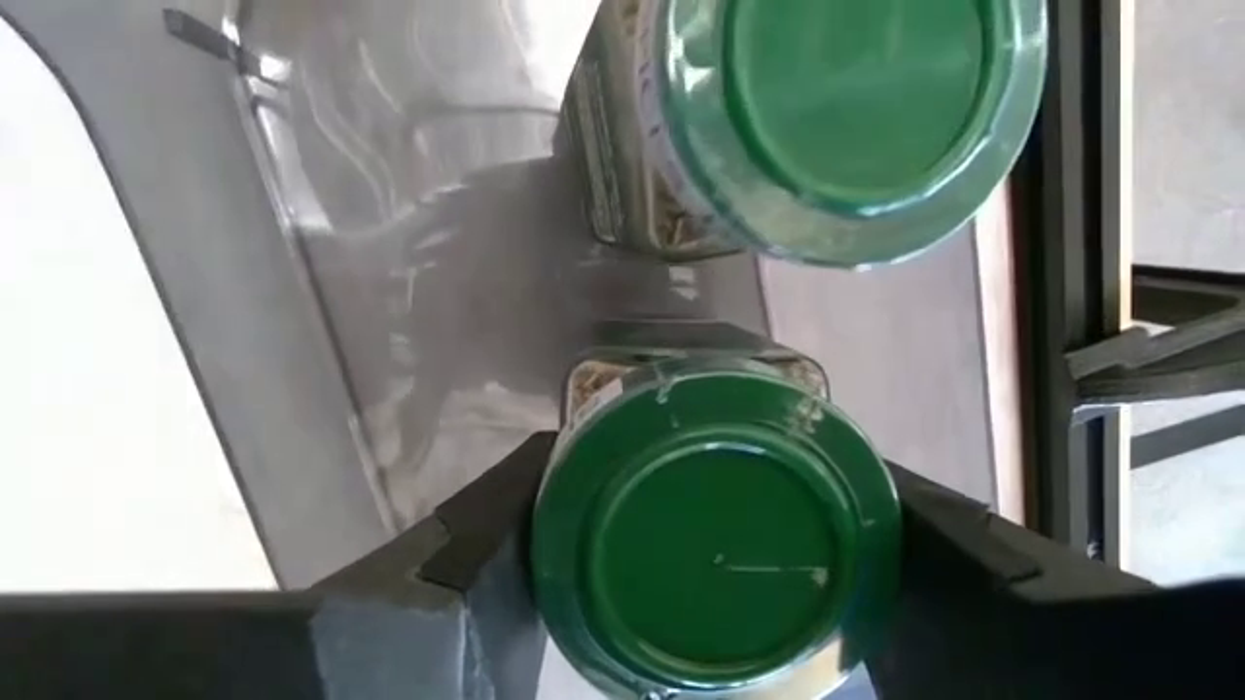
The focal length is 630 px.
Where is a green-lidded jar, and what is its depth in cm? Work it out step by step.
Position in the image: (714, 522)
Endpoints: (534, 525), (899, 529)
Span in pixels = sqrt((899 - 534)^2 + (529 - 525)^2) = 365 px
Actual span ≈ 4.4 cm
Depth = focal length * actual span / span in pixels = 630 * 4.4 / 365 = 7.6 cm
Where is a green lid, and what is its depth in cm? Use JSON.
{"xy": [866, 78], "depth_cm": 6.7}
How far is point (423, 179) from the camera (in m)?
0.17
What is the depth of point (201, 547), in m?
0.18
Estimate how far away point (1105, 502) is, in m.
0.21
